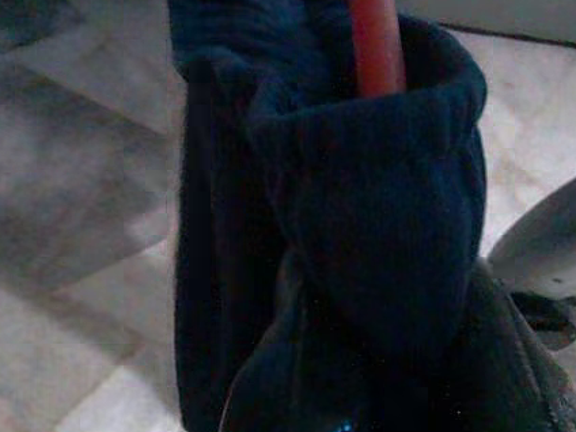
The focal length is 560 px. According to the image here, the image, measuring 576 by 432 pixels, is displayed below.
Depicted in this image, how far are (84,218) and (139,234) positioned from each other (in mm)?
87

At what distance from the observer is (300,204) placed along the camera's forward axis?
0.206 feet

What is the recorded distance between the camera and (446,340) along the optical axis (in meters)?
0.06

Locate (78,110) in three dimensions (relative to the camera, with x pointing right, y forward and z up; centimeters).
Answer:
(-34.8, 96.5, 17.6)

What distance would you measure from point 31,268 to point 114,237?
0.392ft

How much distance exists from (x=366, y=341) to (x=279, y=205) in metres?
0.02

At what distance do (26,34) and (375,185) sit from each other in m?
1.12

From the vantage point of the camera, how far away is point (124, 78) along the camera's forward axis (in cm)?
100.1

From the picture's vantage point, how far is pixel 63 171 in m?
0.91

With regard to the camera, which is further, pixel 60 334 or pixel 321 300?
pixel 60 334

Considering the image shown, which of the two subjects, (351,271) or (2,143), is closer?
(351,271)

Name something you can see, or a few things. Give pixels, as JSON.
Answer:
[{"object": "hanger", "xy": [368, 4]}]

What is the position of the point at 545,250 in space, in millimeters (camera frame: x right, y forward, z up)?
(191, 390, -26)

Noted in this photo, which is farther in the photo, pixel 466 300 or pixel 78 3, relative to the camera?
pixel 78 3

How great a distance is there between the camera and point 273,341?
0.06 metres

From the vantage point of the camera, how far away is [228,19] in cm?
11.9

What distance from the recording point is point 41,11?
105.8 cm

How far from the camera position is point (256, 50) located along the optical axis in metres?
0.11
